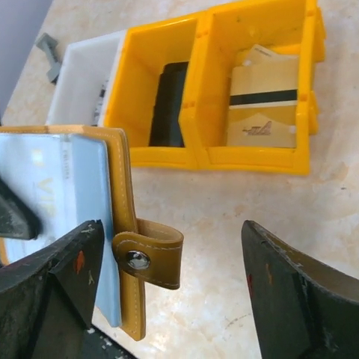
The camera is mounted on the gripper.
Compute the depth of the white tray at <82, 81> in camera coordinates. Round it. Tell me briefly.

51 cm or so.

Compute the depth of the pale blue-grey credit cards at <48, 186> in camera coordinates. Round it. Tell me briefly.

20 cm or so.

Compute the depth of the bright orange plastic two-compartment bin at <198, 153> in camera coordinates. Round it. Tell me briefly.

36 cm or so.

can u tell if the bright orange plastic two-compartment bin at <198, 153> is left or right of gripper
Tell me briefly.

I'm going with right.

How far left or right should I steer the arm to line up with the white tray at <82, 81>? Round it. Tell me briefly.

For the white tray at <82, 81>: 15 cm left.

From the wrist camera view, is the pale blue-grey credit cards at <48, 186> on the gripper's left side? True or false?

True

